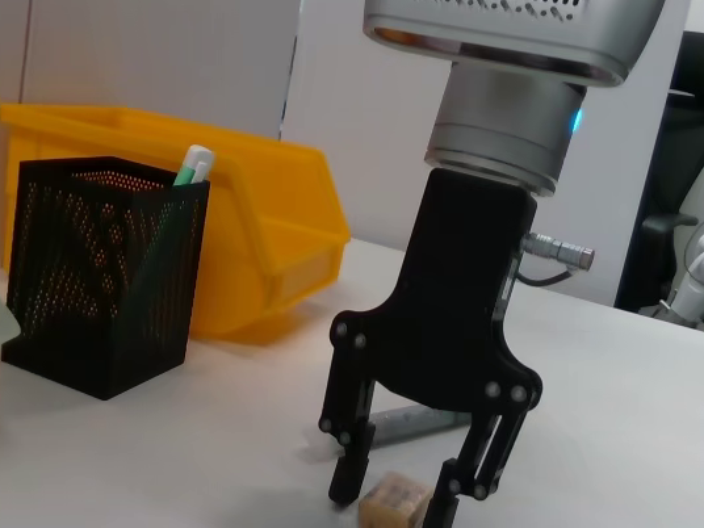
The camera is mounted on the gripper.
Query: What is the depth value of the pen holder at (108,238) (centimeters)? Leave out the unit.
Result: 39.6
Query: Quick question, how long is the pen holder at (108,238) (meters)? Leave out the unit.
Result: 0.137
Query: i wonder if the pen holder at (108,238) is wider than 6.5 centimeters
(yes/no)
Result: Yes.
